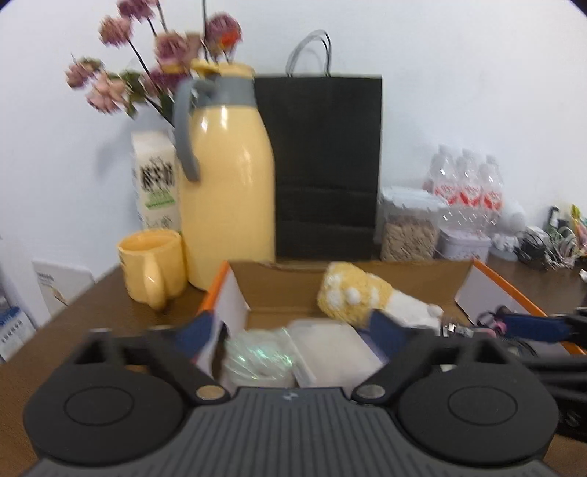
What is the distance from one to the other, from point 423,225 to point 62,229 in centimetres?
102.5

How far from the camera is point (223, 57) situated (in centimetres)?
35.2

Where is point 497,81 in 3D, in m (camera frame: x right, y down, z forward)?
(0.482, -0.383, 0.415)

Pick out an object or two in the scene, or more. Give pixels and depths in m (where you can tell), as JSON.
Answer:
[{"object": "yellow thermos jug", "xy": [226, 183], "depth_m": 0.324}, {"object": "crinkly clear packet", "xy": [256, 357]}, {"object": "yellow mug", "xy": [152, 264], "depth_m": 0.298}, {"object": "black paper bag", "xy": [323, 165], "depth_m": 0.441}, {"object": "white flat case", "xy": [330, 344], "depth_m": 0.211}, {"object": "orange-rimmed cardboard box", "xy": [502, 284], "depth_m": 0.253}]

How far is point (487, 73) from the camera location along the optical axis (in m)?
0.41

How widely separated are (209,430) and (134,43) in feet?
2.57

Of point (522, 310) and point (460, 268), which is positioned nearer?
point (522, 310)

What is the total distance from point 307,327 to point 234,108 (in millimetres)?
272

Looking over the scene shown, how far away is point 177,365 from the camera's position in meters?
0.07

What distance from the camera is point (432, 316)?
236 mm

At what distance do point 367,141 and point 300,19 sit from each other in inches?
12.83

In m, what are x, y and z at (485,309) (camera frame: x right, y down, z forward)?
(0.242, 0.080, 0.273)

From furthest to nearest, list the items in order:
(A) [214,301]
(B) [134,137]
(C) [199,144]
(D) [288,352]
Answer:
1. (B) [134,137]
2. (C) [199,144]
3. (A) [214,301]
4. (D) [288,352]

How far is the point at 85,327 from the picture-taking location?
0.27 metres

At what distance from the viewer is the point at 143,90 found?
402 mm

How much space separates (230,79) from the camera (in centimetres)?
30.0

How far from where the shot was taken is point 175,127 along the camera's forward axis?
0.866ft

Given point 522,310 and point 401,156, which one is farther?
point 401,156
